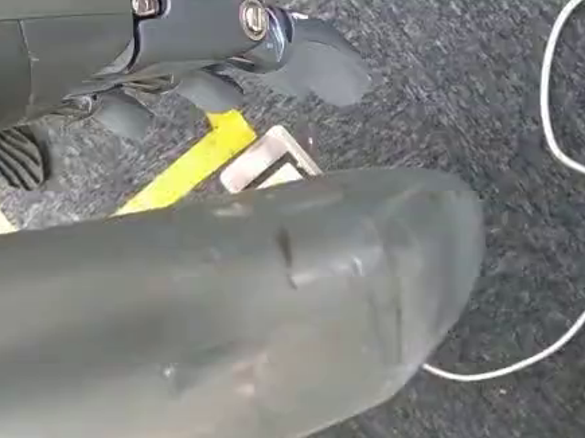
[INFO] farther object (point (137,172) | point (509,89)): point (137,172)
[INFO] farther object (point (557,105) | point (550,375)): point (550,375)
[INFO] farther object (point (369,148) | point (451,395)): point (451,395)
